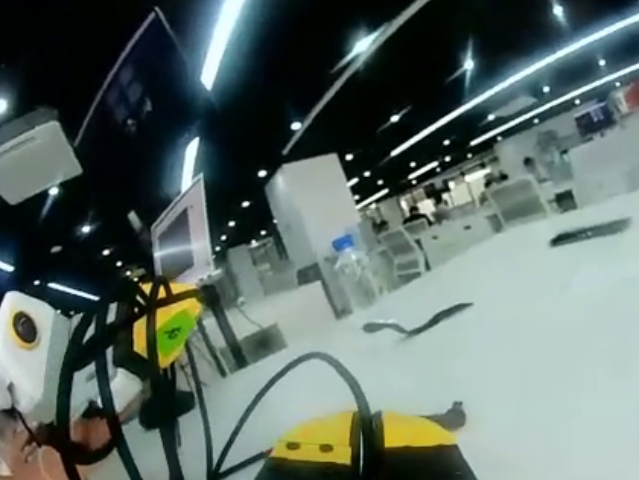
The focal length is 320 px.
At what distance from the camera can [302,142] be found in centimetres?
486.1

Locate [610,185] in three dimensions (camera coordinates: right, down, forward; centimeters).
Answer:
(78.3, -16.8, 60.6)

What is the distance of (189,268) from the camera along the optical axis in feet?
2.51

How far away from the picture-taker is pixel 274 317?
203.9 cm

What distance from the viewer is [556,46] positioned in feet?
9.71

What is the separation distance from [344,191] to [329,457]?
5078 mm

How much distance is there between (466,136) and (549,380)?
542.0cm

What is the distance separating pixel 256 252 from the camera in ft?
17.61

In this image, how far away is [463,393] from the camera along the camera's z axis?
0.603 feet

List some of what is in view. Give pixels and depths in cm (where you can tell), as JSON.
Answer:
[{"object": "cable", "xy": [315, 355]}, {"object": "desktop", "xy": [635, 361], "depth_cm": 10.3}, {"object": "coil", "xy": [102, 422]}, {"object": "black strap-like strip", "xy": [438, 317], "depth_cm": 36.4}]

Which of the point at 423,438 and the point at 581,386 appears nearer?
the point at 423,438

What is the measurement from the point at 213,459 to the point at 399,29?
12.107ft

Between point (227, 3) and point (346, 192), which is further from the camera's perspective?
point (346, 192)

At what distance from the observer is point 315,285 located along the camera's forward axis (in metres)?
2.17

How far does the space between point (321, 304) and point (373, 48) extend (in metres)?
2.49

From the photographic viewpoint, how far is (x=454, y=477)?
5.4 centimetres

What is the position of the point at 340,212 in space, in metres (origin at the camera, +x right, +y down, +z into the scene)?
(0.312, -0.419, 4.927)
